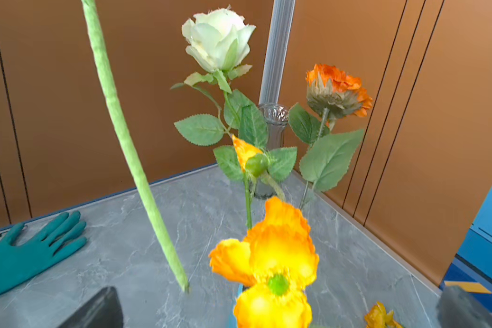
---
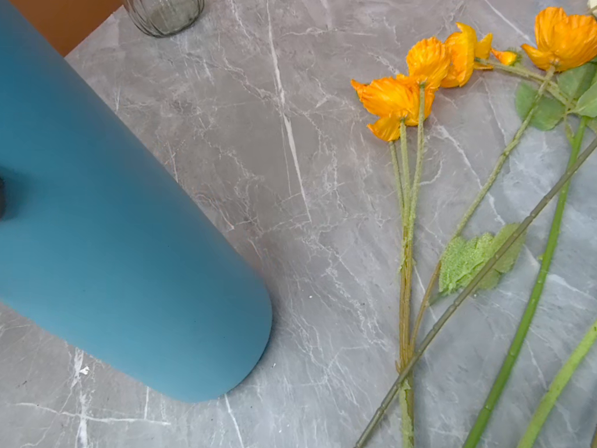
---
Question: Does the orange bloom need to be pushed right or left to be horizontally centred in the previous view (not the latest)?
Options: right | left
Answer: left

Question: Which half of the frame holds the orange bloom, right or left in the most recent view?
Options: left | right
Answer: right

